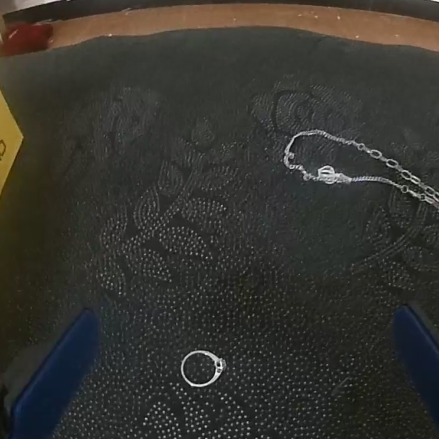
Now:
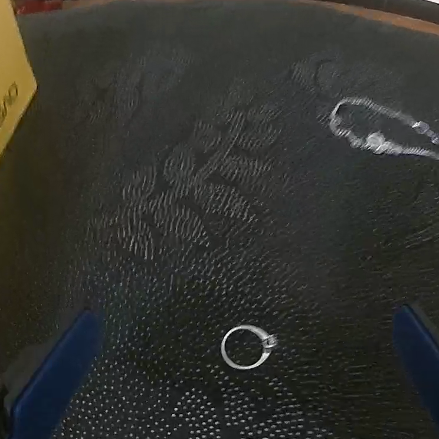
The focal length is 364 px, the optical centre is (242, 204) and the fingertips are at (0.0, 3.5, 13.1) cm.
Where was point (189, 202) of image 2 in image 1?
[154, 244]
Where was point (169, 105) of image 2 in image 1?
[139, 150]
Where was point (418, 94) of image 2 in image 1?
[376, 118]
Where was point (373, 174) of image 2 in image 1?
[323, 204]
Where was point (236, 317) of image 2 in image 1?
[193, 343]
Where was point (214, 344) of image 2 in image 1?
[175, 366]
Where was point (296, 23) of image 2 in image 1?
[261, 52]
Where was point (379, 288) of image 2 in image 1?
[324, 313]
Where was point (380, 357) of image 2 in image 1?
[320, 376]
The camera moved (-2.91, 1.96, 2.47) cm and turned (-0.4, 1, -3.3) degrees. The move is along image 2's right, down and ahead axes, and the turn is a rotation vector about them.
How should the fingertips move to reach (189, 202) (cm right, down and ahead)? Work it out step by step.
In image 1: (154, 244)
Lens distortion: small
With the camera's turn undone = (154, 244) rotated by (0.4, -1, 3.3) degrees = (145, 236)
Shift in x = 145 − 189 = -44 px
Pixels from centre = 145 − 242 = -97 px
Depth = (focal length × move right − pixels from centre × move ahead) ÷ shift = (364 × (-2.91) − (-97) × 2.47) ÷ (-44) = (-1059.24 − (-239.59)) ÷ (-44) = -819.65 ÷ (-44) = 18.6 cm
Right of the camera = (x − centre x) × depth ÷ focal length = (189 − 242) × 18.6 ÷ 364 = -2.7 cm
Down from the camera = (y − centre y) × depth ÷ focal length = (202 − 204) × 18.6 ÷ 364 = -0.1 cm
Offset = (right, down, depth) − fingertips = (-2.7, -0.1, 18.6) − (0.0, 3.5, 13.1) = (-2.7, -3.6, 5.5) cm
Between the fingers? no
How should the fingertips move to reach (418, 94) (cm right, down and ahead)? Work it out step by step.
In image 1: (376, 118)
Lens distortion: too large to triangulate
Estimated depth ≈ 25.2 cm
Right of the camera ≈ 13.8 cm
Down from the camera ≈ -8.7 cm
Offset = (right, down, depth) − fingertips = (13.8, -8.7, 25.2) − (0.0, 3.5, 13.1) = (13.8, -12.2, 12.1) cm
Between the fingers? no
